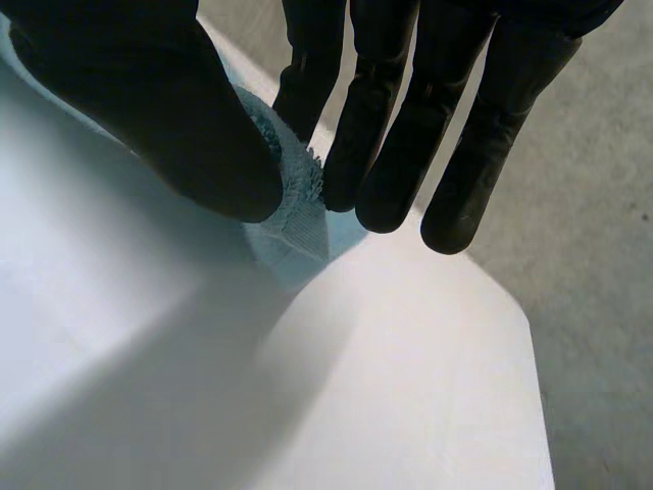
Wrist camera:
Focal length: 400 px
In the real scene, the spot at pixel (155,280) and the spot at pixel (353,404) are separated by 158mm, point to point.
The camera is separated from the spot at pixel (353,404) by 282mm.
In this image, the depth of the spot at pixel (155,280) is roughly 244mm.
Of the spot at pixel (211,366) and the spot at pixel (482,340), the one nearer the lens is the spot at pixel (211,366).
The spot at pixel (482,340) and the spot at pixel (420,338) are 124mm apart.
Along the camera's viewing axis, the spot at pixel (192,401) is 214mm out.
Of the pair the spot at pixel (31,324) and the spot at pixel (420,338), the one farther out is the spot at pixel (420,338).
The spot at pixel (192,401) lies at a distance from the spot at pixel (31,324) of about 87mm.
